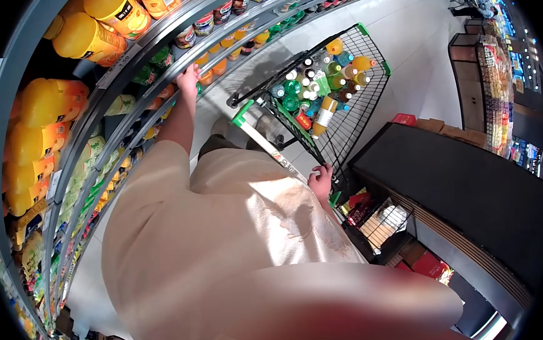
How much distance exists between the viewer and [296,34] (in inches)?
54.24

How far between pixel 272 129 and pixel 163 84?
112.4 cm

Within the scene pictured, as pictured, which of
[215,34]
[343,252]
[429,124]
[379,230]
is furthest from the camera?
[429,124]

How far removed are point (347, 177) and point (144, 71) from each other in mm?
2033

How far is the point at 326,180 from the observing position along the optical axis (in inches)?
26.97

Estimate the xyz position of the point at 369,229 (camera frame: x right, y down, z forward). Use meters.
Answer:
(0.789, 0.482, 1.348)

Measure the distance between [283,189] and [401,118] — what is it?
2.229m

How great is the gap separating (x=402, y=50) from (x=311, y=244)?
2804 mm

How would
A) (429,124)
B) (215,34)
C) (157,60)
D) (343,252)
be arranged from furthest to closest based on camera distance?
(429,124)
(215,34)
(157,60)
(343,252)

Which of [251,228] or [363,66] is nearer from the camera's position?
[251,228]

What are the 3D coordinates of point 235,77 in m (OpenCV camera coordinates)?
(-0.279, -0.719, 1.356)

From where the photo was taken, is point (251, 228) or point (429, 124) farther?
point (429, 124)

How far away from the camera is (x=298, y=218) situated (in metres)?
0.323

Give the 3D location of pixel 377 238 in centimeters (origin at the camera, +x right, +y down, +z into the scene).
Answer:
(84.1, 54.6, 128.3)

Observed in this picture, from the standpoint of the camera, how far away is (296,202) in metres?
0.359

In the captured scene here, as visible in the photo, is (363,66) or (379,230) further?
(379,230)

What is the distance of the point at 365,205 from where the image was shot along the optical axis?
1.800 m

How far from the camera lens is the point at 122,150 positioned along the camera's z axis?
0.797m

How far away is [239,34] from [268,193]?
2.831 feet

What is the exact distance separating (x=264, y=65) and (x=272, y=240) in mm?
1508

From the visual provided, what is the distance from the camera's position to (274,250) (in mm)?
215

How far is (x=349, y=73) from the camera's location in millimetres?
959

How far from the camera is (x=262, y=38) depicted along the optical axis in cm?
103.2
